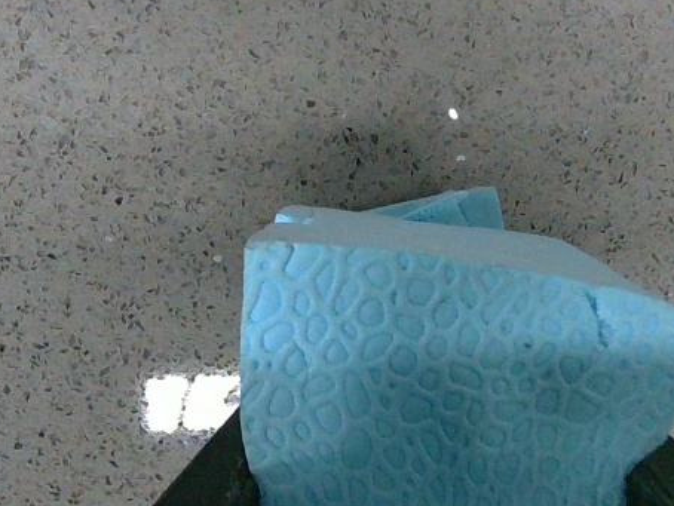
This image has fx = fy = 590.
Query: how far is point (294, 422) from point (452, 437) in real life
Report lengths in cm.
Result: Approx. 2.0cm.
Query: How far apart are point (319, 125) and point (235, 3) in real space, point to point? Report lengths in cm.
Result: Approx. 4.9cm.
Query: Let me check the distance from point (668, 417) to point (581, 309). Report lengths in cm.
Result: Approx. 1.9cm.
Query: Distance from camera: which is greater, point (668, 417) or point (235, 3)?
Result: Point (235, 3).
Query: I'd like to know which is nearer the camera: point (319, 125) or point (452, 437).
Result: Point (452, 437).
